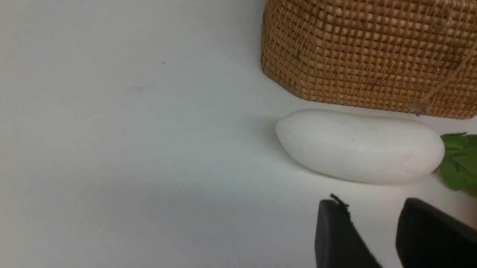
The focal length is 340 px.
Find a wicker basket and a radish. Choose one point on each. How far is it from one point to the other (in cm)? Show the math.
Wicker basket: pixel (378, 54), depth ≈ 30.0 cm
Radish: pixel (362, 148), depth ≈ 24.3 cm
Gap in the image plane ≈ 8.9 cm
Depth gap = 30.0 − 24.3 = 5.7 cm
Distance = √(gap in the image plane² + depth gap²) = √(8.9² + 5.7²) = 10.6 cm
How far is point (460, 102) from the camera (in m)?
0.340
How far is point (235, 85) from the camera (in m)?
0.339
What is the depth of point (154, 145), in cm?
26.9
